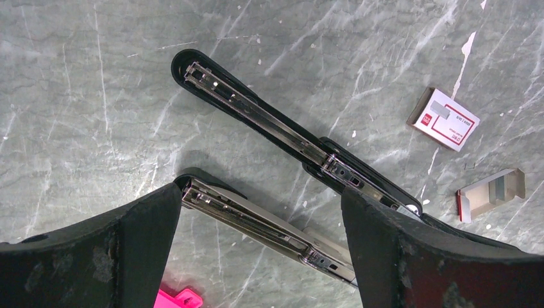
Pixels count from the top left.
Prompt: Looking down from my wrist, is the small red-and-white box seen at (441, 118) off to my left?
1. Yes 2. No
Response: 2

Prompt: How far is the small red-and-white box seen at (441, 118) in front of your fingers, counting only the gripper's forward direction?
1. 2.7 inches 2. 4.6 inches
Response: 2

